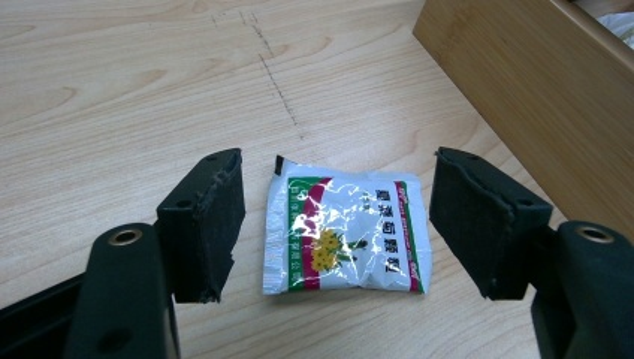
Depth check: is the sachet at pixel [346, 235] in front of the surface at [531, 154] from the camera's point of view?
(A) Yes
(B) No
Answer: A
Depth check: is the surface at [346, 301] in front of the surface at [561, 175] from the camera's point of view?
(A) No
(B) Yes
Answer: B
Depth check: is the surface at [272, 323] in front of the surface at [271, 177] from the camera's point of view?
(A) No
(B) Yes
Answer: B
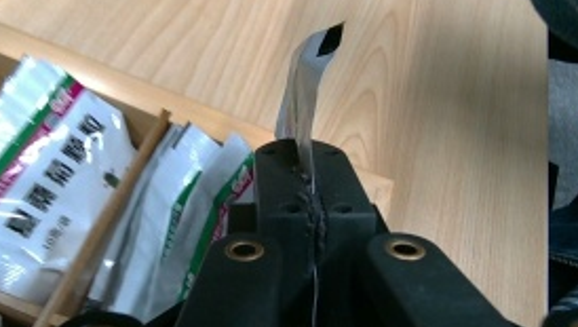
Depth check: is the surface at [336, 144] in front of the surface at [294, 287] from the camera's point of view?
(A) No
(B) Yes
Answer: A
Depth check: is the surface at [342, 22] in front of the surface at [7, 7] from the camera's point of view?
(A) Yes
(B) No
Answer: B
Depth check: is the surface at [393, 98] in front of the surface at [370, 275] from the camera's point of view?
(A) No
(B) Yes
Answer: A
